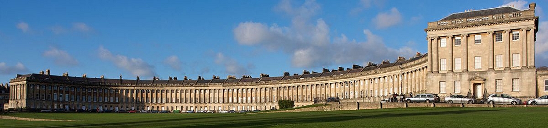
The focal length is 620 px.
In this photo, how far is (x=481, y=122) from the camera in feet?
88.1

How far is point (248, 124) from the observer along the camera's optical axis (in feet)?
106

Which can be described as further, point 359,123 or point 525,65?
point 525,65

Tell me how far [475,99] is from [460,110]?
50.9ft

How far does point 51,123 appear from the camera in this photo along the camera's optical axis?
54062mm

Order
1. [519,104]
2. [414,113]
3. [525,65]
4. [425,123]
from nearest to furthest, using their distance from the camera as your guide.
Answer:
[425,123] → [414,113] → [519,104] → [525,65]

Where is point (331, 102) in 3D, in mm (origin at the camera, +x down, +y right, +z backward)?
(4134, 6139, -66812)

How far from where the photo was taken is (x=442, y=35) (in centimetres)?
6700

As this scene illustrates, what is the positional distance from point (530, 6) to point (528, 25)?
2.69 meters

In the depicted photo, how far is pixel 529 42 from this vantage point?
62.3m

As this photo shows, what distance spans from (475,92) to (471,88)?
2.52 ft

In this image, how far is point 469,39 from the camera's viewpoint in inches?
2589

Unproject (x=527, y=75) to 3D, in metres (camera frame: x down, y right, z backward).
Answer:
(1.10, 24.92, -61.28)

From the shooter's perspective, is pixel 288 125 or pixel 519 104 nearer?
pixel 288 125

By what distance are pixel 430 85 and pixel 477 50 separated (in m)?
6.17

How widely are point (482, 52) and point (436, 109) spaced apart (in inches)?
746

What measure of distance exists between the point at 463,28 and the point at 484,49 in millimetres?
3095

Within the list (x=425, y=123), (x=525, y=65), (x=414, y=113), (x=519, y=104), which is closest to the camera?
(x=425, y=123)

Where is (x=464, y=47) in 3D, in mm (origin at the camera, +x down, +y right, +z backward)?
(-1702, 19974, -65500)

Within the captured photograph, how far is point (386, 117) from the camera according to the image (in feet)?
114

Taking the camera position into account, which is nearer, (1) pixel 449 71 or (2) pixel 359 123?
(2) pixel 359 123

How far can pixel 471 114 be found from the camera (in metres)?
34.7

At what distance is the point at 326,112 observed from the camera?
5131 cm
